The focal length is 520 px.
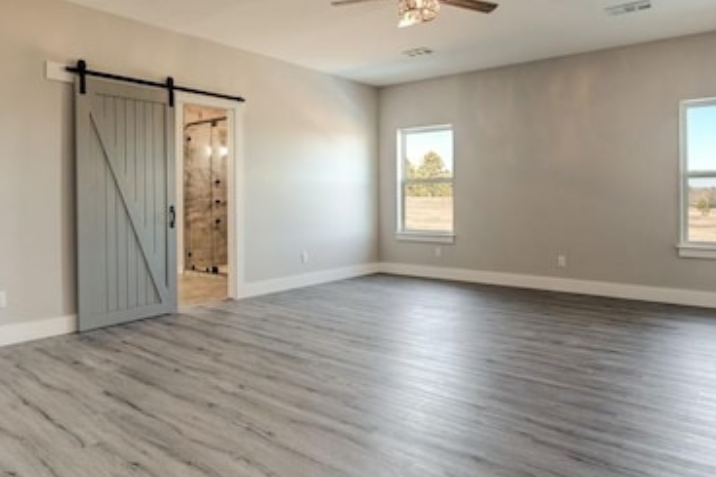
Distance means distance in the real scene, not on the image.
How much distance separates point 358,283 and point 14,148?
13.9 feet

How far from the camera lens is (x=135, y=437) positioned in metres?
2.66

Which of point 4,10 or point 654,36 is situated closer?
point 4,10

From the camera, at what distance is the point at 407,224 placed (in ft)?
25.8

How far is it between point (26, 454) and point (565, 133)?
5.95 meters

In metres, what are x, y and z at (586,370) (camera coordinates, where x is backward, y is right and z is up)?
(-3.53, 1.52, -0.86)

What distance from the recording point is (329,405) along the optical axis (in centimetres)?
301

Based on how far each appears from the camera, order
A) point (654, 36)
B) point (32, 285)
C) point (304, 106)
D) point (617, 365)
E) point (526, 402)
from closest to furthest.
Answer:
point (526, 402), point (617, 365), point (32, 285), point (654, 36), point (304, 106)

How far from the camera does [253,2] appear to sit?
434 cm

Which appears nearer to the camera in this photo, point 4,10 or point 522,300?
point 4,10

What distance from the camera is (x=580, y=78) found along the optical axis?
6026mm

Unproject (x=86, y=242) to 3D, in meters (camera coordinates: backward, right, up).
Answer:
(-4.60, -2.38, -0.01)

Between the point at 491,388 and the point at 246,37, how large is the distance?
4.25m

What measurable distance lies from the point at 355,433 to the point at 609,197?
4631mm

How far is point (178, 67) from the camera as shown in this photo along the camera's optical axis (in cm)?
526

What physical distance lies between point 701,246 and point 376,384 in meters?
4.15

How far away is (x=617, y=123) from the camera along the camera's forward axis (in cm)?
584

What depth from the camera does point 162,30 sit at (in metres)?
5.09

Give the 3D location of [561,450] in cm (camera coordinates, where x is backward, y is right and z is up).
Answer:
(-246, 93, -96)

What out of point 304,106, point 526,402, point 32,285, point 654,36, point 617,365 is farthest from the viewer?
point 304,106

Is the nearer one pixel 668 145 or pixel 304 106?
pixel 668 145

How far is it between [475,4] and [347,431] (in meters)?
2.97

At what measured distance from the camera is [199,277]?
7924mm
